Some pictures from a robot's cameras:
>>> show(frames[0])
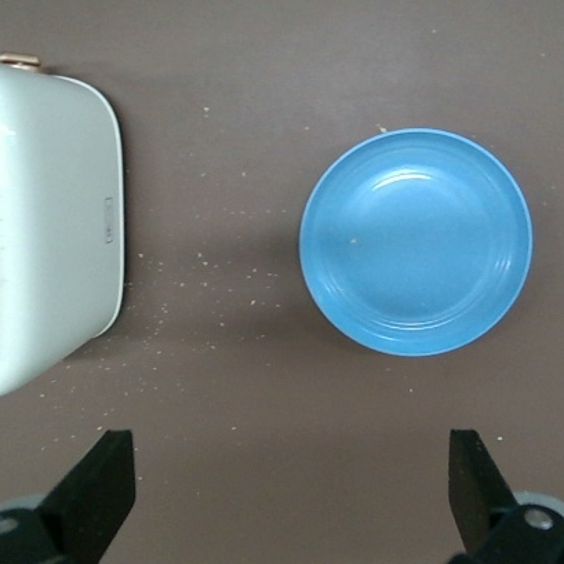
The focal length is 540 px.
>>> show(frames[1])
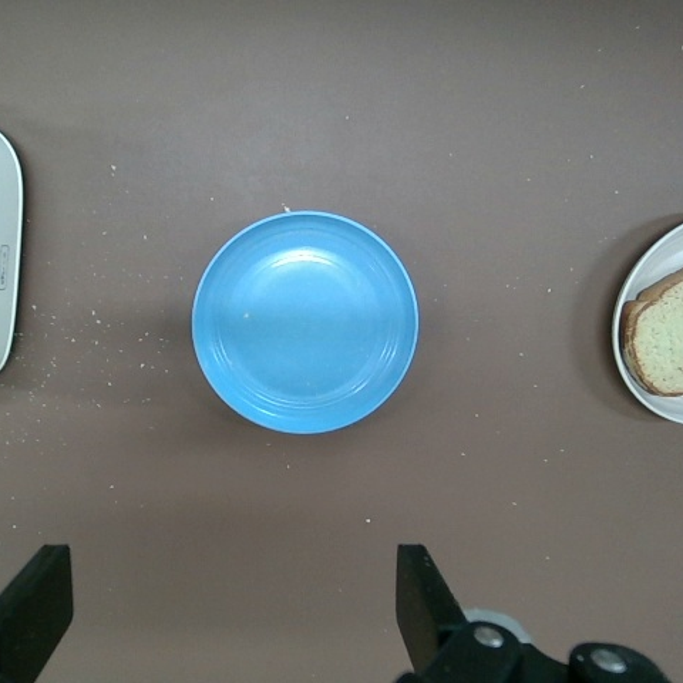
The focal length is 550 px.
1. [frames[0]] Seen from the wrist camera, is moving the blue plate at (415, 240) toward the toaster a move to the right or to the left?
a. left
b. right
a
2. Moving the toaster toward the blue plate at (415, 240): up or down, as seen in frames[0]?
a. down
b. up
a
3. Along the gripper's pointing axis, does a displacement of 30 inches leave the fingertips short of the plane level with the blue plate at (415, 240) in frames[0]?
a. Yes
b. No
b
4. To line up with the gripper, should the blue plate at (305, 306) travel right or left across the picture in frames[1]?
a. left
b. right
a
